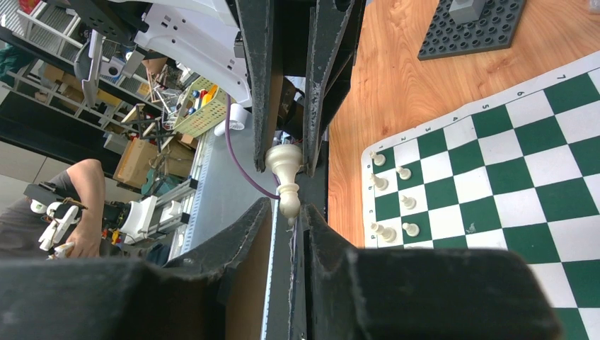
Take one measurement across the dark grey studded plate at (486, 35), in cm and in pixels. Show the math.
Actual size ~ 12.7 cm
Edge pixels: (428, 30), (515, 30)
Size in pixels = 515 - 428 = 87 px
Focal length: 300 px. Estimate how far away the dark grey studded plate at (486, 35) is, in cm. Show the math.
Distance = focal length * actual size / size in pixels = 300 * 12.7 / 87 = 43.8 cm
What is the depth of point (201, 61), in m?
0.443
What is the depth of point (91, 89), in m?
0.776
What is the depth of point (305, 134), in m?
0.144
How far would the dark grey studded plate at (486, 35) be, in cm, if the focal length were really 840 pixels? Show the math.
Distance = focal length * actual size / size in pixels = 840 * 12.7 / 87 = 122.6 cm
